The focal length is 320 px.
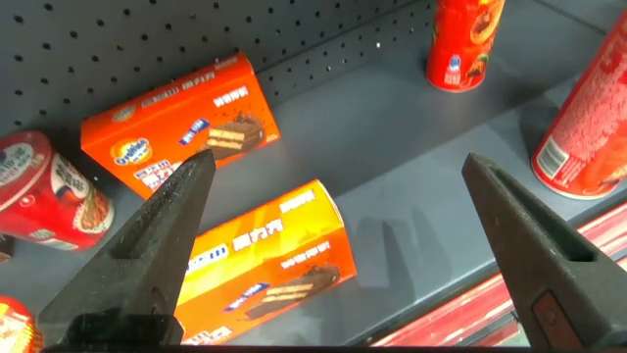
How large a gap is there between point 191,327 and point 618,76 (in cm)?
33.2

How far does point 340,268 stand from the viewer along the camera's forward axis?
25.7 centimetres

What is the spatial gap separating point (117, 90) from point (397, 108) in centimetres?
31.3

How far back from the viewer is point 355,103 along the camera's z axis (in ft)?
1.316

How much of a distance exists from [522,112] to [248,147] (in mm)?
311

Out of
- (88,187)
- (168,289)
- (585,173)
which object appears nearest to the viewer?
(168,289)

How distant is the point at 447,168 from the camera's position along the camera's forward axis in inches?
12.76

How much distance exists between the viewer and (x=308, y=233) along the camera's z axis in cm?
20.7

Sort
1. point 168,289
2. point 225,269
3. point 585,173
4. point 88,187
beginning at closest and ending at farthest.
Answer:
point 168,289 → point 225,269 → point 585,173 → point 88,187

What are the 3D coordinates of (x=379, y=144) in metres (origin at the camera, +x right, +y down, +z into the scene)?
(0.076, -0.041, 0.358)

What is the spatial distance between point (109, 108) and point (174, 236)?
33.6 cm

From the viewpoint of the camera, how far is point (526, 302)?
0.280 ft

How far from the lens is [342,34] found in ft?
1.308

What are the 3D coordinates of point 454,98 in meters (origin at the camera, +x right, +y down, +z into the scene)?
(0.166, -0.096, 0.372)

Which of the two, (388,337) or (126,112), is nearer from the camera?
(388,337)

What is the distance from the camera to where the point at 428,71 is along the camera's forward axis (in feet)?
1.272

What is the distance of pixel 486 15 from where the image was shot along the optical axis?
0.997 feet

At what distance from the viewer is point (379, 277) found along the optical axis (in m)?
0.279

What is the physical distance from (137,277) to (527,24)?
0.523m

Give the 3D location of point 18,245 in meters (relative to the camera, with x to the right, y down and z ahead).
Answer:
(-0.351, 0.077, 0.380)

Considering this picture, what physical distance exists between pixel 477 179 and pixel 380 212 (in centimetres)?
20.0

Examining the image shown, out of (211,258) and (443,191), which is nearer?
(211,258)
